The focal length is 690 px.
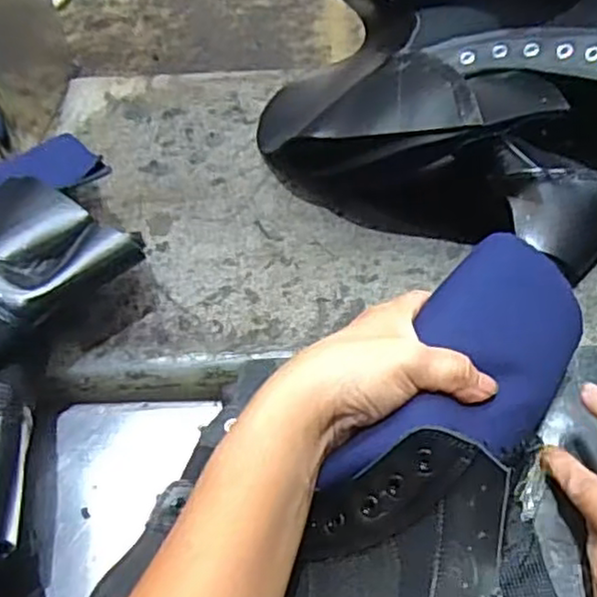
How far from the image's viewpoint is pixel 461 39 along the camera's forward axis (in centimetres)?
46.4

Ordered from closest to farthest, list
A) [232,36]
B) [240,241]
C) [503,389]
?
[503,389]
[240,241]
[232,36]

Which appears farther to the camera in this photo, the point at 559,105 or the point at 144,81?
the point at 144,81

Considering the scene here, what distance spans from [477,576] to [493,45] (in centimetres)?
33.3

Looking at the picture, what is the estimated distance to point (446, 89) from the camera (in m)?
0.434

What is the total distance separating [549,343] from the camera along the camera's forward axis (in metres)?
0.355

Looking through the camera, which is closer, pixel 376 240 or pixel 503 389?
pixel 503 389

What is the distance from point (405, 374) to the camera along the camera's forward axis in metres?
0.295

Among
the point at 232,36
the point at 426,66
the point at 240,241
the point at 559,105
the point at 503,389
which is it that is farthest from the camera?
the point at 232,36

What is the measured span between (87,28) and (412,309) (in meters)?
0.582

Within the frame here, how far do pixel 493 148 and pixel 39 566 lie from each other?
0.384 m

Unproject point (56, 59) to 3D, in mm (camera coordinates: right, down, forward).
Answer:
(-216, -211, 709)

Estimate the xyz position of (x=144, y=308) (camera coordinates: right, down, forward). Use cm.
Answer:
(-9.7, 1.0, 46.7)

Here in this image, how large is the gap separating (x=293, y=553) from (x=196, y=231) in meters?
0.279

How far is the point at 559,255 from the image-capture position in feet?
1.399

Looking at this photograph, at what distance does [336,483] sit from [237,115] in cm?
36.6

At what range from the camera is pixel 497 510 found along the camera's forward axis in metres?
0.265

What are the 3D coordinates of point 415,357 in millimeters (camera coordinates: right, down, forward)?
(52, 27, 297)

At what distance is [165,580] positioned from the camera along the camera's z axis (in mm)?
261

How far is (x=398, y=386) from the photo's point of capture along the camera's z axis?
0.295 meters

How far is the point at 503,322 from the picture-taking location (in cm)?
34.2

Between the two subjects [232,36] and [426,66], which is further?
[232,36]

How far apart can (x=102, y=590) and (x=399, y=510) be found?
0.487 ft
